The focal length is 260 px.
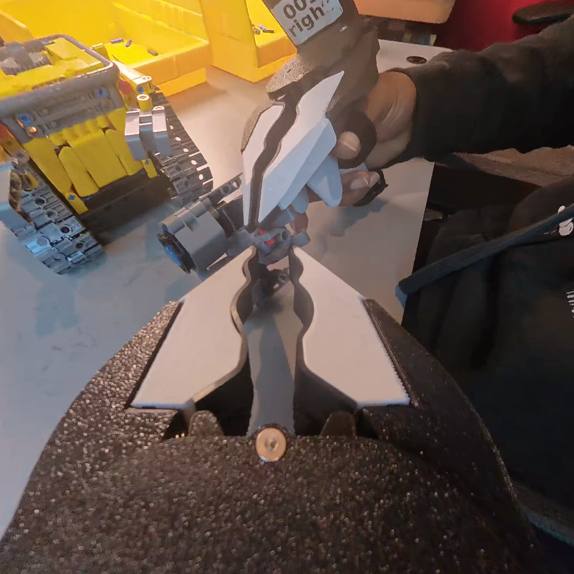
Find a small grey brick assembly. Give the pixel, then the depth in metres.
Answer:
(272, 244), 0.146 metres

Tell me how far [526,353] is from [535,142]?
0.824 feet

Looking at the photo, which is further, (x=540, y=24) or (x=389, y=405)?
(x=540, y=24)

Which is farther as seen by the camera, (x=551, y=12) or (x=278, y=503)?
(x=551, y=12)

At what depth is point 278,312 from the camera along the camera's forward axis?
8.13 inches

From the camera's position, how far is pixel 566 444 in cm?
11.1

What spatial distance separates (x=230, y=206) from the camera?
15.7 centimetres

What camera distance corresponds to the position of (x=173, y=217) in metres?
0.144

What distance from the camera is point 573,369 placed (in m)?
0.118

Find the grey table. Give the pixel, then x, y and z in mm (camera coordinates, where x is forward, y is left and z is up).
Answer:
(66, 320), at (197, 169, -25)

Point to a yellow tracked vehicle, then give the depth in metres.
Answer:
(52, 139), 0.169 metres

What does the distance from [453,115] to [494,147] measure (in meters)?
0.070

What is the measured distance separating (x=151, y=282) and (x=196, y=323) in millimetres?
157

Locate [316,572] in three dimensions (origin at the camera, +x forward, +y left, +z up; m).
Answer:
(0.040, -0.004, -0.041)

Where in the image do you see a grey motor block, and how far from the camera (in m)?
(192,234), 0.146 m

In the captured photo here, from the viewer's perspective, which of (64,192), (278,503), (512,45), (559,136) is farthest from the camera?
(559,136)

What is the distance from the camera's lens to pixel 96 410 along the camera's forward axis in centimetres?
6.1

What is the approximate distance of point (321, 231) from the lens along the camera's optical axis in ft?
0.823

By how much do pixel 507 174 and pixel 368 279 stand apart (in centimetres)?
167.1

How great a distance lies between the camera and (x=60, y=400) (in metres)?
0.169

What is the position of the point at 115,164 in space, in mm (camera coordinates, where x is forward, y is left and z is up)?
(204, 138, 99)
